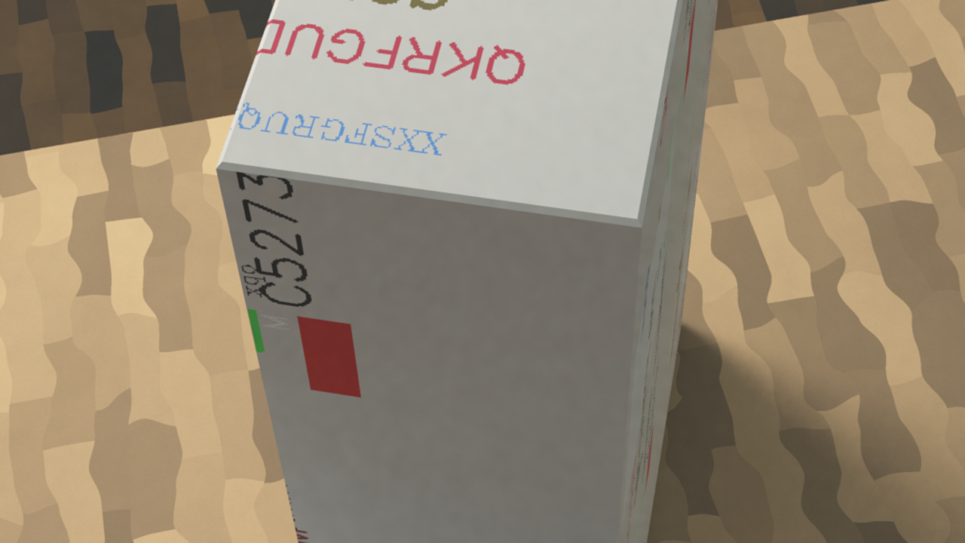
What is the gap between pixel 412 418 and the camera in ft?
1.015

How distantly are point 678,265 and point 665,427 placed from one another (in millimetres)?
127

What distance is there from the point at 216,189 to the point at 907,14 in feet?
0.850

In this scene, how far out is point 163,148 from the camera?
652 millimetres

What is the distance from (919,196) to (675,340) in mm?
132

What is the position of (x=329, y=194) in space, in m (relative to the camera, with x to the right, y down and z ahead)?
(-0.022, -0.011, 0.263)

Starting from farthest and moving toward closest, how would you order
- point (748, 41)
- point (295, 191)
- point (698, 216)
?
1. point (748, 41)
2. point (698, 216)
3. point (295, 191)

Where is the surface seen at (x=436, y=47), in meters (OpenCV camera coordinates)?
(-0.007, -0.033, 0.275)

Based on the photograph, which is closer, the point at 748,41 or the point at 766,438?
the point at 766,438

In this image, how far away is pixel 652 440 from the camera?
0.461 metres

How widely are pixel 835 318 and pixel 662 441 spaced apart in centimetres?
7.7

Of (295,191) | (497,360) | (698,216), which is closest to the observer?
(295,191)

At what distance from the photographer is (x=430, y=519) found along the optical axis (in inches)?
13.27

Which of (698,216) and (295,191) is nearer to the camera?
(295,191)

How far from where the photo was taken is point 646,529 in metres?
0.530

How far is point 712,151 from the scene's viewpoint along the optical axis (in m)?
0.645

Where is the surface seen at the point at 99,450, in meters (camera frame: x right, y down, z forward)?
(-0.120, 0.056, 0.581)

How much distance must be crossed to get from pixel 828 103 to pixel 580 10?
1.292ft

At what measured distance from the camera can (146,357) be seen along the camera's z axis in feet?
1.971

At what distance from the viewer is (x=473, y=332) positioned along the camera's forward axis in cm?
28.5

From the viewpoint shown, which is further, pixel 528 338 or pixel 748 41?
pixel 748 41

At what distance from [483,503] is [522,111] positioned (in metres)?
0.089

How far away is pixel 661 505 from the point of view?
0.565 m
